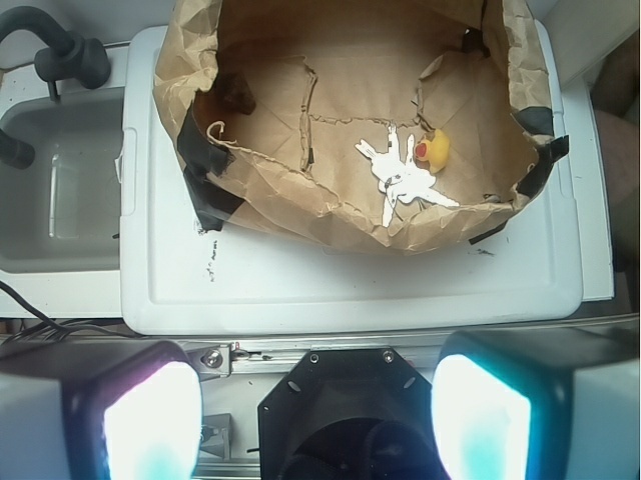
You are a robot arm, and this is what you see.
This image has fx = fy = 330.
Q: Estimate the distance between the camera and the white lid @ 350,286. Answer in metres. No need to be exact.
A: About 0.29 m.
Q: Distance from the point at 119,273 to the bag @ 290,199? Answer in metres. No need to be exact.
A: About 0.24 m.
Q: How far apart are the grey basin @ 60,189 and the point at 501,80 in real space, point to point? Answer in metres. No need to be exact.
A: About 0.46 m.
